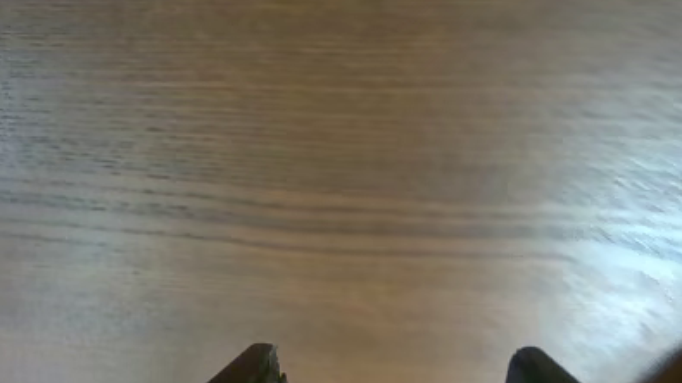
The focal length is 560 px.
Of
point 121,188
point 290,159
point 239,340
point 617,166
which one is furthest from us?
point 239,340

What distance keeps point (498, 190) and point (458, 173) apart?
1.5 centimetres

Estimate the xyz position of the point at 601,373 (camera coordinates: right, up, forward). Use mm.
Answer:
(109, -76, 228)

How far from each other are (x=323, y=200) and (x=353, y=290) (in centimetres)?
4.5

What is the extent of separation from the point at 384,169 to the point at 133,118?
88mm

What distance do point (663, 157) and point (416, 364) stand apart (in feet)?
0.444

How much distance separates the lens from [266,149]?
0.195 meters

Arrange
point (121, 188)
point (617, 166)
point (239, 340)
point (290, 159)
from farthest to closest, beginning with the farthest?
point (239, 340) > point (121, 188) > point (290, 159) > point (617, 166)

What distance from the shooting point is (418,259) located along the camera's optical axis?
0.211 m

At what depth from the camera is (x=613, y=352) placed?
22.0 cm

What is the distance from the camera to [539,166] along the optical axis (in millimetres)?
177

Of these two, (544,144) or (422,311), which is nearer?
(544,144)

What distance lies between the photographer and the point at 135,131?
20.2cm

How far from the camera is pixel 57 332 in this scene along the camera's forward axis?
282mm

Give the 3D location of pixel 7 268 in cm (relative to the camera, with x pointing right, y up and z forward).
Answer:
(-14.5, -3.3, 26.0)

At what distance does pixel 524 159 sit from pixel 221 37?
0.337 feet

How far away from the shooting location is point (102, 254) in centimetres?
24.2

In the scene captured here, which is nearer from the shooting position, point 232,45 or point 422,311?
point 232,45

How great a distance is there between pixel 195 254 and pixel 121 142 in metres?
0.054

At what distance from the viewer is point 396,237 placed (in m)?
0.206

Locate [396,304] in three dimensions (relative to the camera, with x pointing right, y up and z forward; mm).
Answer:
(23, -45, 227)

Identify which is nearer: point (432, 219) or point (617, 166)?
point (617, 166)

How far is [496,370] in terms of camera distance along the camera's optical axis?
23.9 cm
